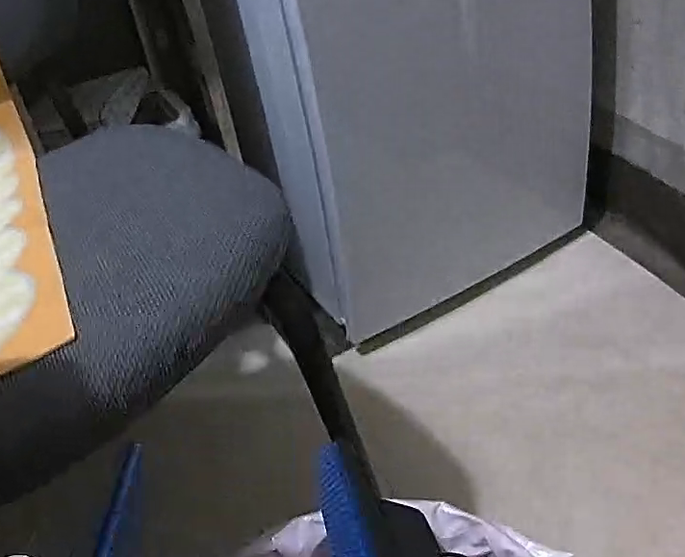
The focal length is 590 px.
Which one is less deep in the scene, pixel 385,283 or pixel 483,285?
pixel 385,283

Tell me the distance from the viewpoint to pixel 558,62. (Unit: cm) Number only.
79.6

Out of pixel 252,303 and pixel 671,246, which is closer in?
pixel 252,303

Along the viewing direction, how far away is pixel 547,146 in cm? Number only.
87.3

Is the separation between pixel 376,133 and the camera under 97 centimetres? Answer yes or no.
yes

